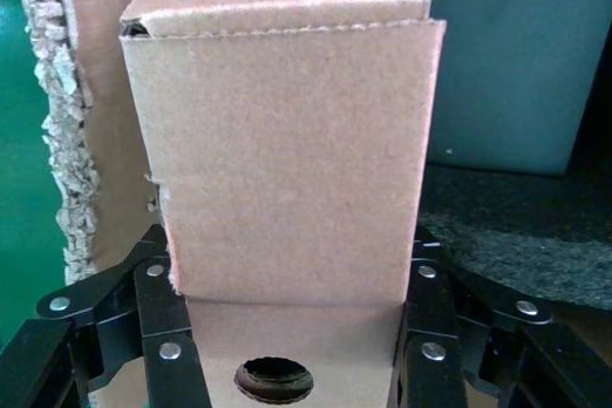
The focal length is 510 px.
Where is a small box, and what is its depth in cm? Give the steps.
Pixel: (284, 158)
Edge pixels: (150, 173), (422, 173)
Size in pixels = 422 - 150 = 272 px
Actual size: about 5.5 cm
Distance = focal length * actual size / size in pixels = 510 * 5.5 / 272 = 10.3 cm
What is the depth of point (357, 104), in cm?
9.5
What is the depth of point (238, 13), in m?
0.09
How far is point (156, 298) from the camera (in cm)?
11.8
